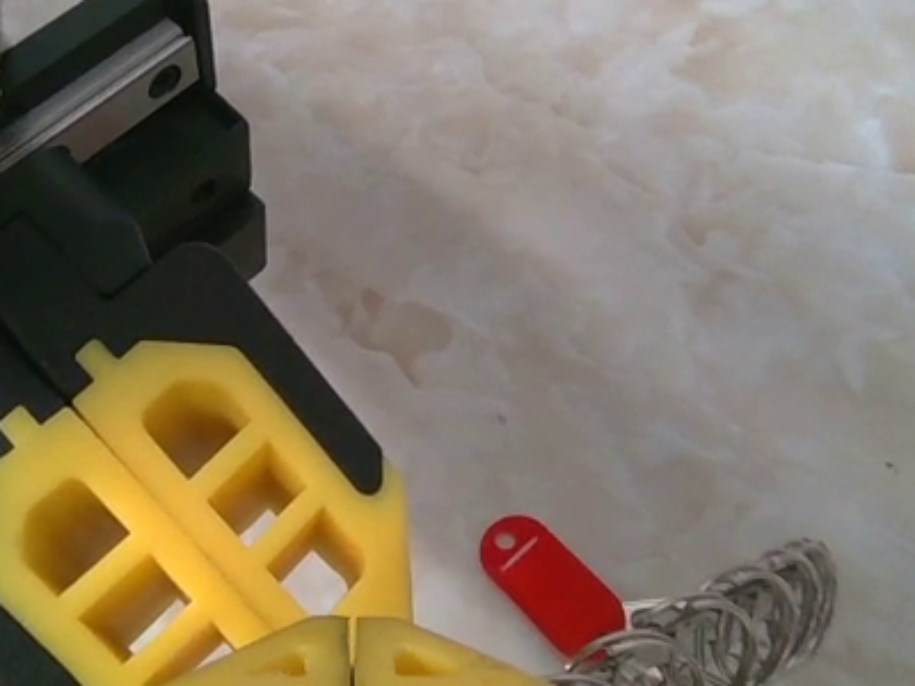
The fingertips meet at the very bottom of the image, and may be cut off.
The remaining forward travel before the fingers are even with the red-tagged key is one hundred twenty millimetres.
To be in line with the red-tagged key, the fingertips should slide fifty-eight millimetres right.
